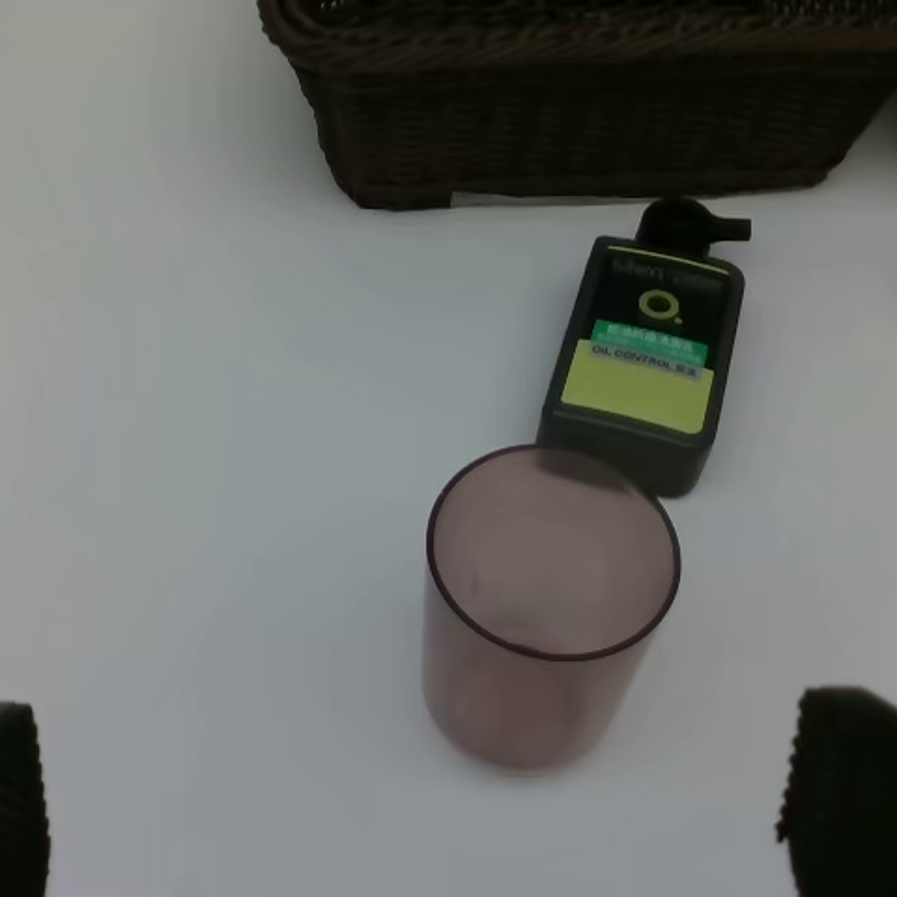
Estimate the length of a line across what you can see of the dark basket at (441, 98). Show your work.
Physical size ≈ 24.5 cm
Edges: (313, 104), (881, 104)
Size in the image = 881 − 313 = 568 px
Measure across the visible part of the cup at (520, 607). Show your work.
Physical size ≈ 6.3 cm
Edges: (427, 604), (666, 613)
Size in the image = √((666 − 427)² + (613 − 604)²) = 239 px
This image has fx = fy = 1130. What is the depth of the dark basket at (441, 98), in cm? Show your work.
Depth = focal length × physical size / size in the image = 1130 × 24.5 / 568 = 48.7 cm
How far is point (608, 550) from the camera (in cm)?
34.1
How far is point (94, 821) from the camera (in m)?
0.366
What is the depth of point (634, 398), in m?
0.423
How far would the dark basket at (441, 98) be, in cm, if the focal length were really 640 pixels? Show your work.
Depth = focal length × physical size / size in the image = 640 × 24.5 / 568 = 27.6 cm
